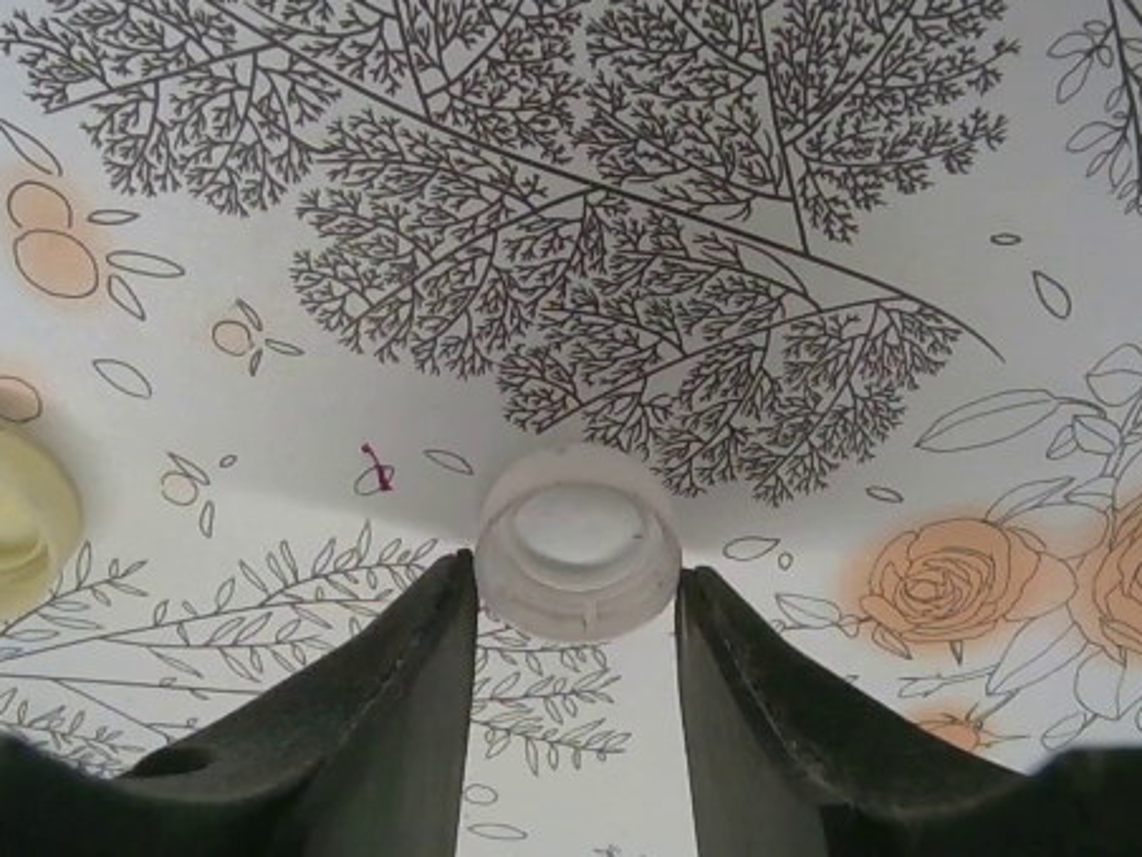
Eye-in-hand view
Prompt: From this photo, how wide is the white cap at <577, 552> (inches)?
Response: About 1.2 inches

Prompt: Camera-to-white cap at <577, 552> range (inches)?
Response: About 6.1 inches

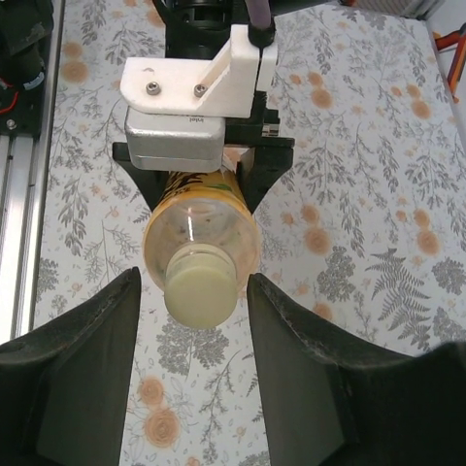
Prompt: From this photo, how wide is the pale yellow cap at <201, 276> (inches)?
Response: About 1.1 inches

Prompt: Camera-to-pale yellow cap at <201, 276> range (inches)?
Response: About 5.9 inches

